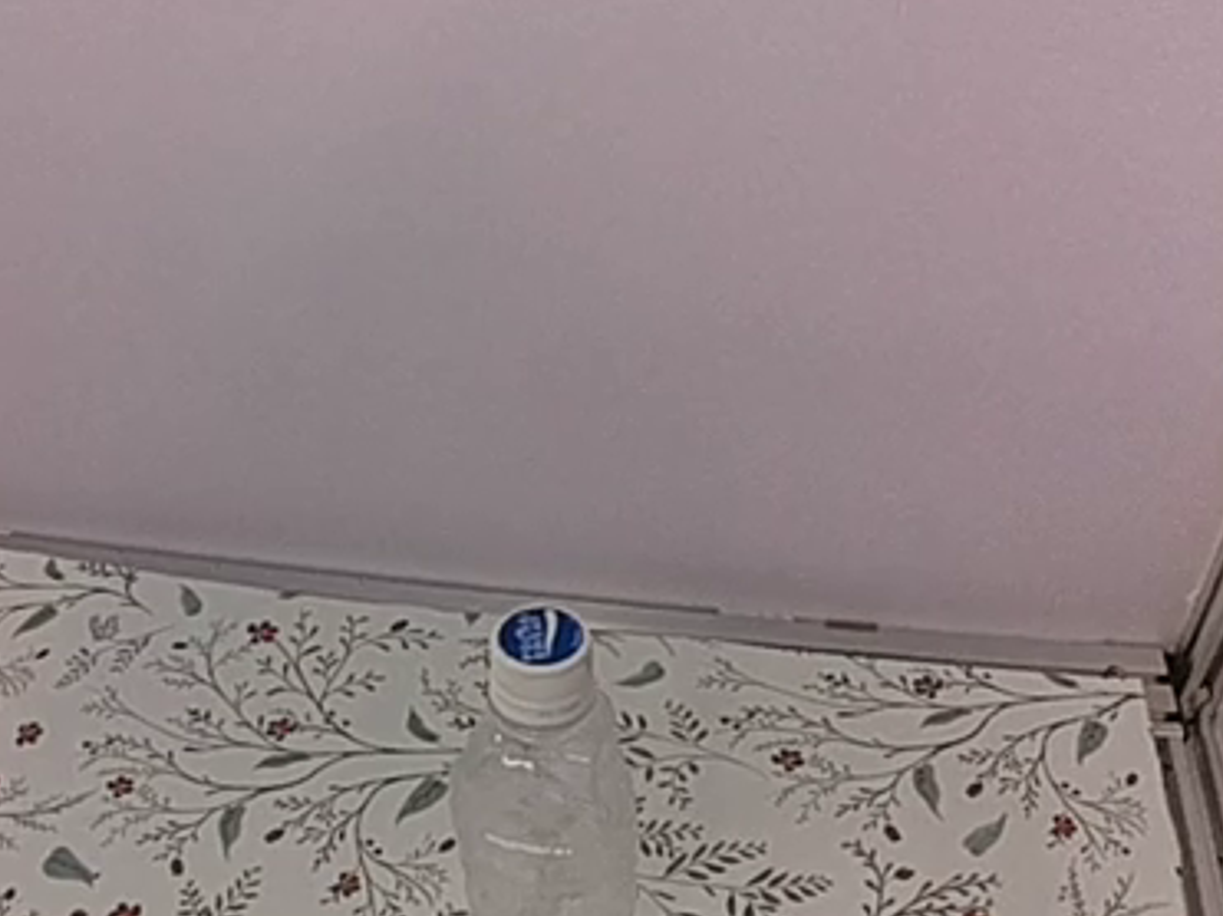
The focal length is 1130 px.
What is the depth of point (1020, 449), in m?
0.538
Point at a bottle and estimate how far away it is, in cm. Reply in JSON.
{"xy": [545, 808], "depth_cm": 34.3}
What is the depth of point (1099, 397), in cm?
51.1
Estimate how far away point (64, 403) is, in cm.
64.7
